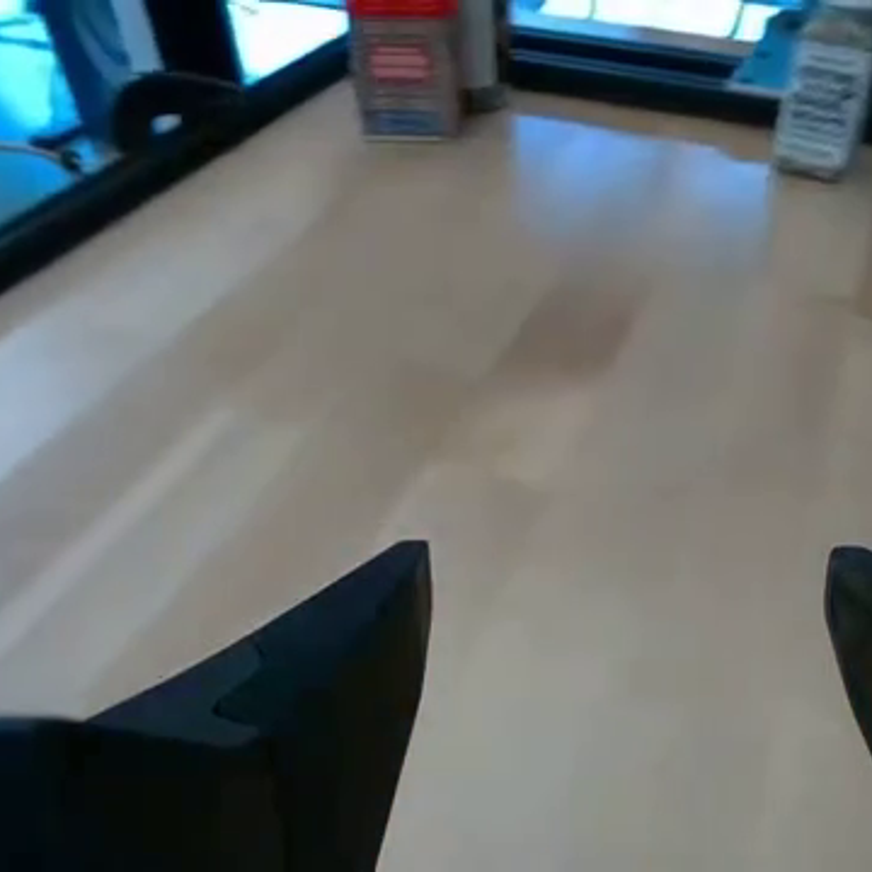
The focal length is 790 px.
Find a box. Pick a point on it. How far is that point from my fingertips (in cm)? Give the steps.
Where the fingertips would meet: pixel (610, 581), depth ≈ 11.0 cm
Box: pixel (393, 83), depth ≈ 47.9 cm
Forward = object depth − fingertip depth = 47.9 − 11.0 = 36.9 cm
Right of the fingertips ≈ -9.8 cm
Down from the fingertips ≈ -24.0 cm
Straight-line distance = √(forward² + right² + down²) = √(36.9² + (-9.8)² + (-24.0)²) = 45.1 cm
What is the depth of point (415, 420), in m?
0.31
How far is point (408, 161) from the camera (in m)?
0.48
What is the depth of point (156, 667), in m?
0.23
